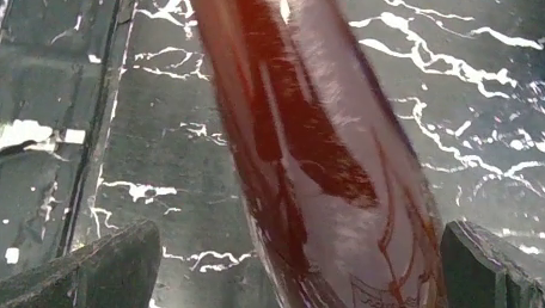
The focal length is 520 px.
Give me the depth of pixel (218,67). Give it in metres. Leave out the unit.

0.143

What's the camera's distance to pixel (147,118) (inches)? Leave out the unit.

13.1

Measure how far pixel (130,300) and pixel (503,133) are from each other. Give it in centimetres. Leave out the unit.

32.2

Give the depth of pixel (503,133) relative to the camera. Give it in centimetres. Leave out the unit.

37.2

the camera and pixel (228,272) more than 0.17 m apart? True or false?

True.

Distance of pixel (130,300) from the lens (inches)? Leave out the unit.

5.2

